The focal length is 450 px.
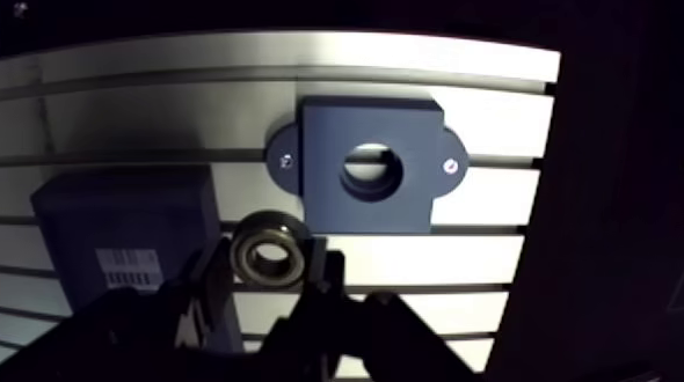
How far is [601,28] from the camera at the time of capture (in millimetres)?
1113

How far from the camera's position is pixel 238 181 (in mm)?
271

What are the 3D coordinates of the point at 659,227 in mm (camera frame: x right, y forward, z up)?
(1258, 1431, -131)

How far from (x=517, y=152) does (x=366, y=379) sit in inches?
8.93

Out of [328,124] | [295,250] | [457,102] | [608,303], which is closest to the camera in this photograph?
[295,250]

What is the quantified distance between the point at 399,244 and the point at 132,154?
18.5 cm

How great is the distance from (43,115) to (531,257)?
152.4 centimetres

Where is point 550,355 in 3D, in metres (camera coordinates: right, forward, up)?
(0.911, 1.694, -0.717)

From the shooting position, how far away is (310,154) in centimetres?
23.7

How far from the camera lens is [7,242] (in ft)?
0.950

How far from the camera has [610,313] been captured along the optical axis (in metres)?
1.607

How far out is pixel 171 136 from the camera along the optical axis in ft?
0.844

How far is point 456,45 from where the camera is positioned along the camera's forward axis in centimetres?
23.7

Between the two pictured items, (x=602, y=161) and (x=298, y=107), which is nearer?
(x=298, y=107)

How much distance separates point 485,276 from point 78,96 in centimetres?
30.5

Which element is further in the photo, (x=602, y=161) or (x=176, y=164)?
(x=602, y=161)

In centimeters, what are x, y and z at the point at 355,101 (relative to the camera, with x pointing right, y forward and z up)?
(0.7, 23.7, 4.9)

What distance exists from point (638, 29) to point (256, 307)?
1405mm

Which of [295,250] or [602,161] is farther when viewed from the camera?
[602,161]

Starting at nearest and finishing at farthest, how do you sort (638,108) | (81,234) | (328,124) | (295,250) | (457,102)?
(295,250) < (328,124) < (457,102) < (81,234) < (638,108)

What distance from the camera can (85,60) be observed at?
23.3 cm

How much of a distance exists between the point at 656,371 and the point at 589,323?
707 mm

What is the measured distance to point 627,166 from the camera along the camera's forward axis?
1315mm
